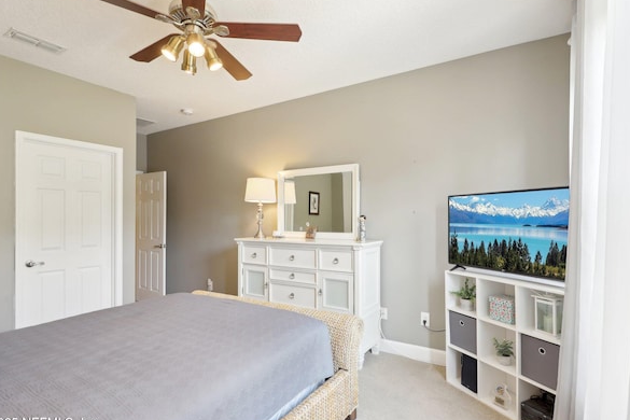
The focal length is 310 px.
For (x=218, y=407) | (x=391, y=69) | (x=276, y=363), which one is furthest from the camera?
(x=391, y=69)

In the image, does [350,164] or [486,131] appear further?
[350,164]

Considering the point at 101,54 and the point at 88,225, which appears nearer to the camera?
the point at 101,54

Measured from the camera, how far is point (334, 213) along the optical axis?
10.4 ft

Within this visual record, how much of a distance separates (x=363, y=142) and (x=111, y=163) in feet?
8.72

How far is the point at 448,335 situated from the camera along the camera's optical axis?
7.69ft

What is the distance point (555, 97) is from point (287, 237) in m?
2.64

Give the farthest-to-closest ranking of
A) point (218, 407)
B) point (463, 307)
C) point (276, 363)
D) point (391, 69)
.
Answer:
point (391, 69) > point (463, 307) > point (276, 363) > point (218, 407)

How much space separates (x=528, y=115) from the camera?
2299 millimetres

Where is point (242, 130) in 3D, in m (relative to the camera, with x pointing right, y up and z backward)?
(-0.90, 0.99, -3.94)

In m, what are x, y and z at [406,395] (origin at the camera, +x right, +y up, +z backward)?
(0.65, -1.32, -2.17)

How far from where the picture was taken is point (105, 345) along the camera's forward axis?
1335 millimetres

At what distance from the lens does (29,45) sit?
2.46 metres

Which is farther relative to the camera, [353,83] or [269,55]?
[353,83]

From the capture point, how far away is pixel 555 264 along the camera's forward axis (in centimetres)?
178

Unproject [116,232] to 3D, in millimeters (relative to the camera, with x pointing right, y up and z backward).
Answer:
(-2105, -237, -3370)

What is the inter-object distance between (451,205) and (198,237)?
3.30 m

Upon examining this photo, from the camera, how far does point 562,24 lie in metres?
2.08

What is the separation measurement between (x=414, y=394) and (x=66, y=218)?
3409 millimetres

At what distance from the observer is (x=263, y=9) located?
199cm

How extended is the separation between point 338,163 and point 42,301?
3001mm

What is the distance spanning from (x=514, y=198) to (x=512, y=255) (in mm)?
376

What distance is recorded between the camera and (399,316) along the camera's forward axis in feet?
9.30
